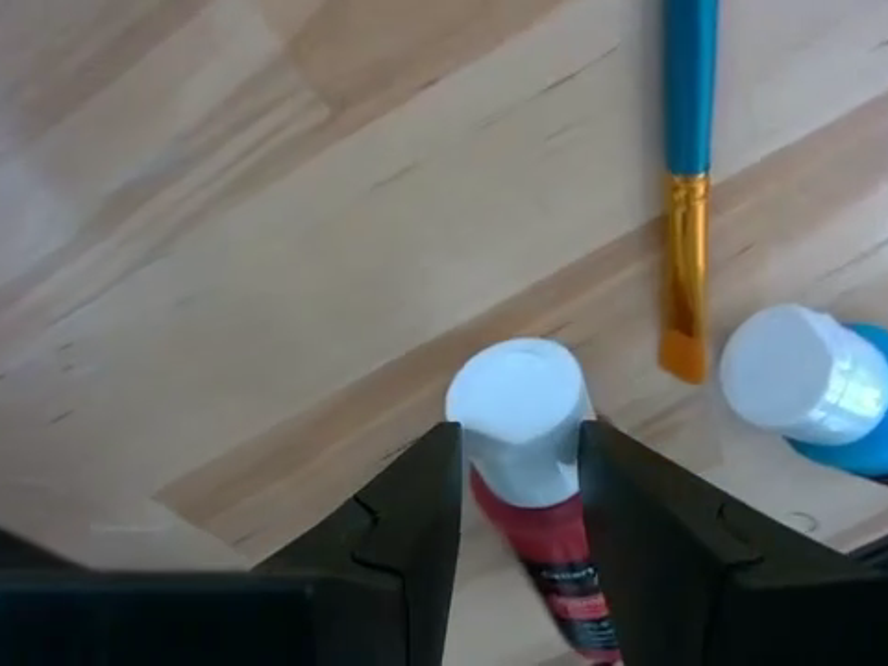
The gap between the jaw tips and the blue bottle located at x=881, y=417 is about 3.0 inches.
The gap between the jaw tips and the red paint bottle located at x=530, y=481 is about 0.3 inches.
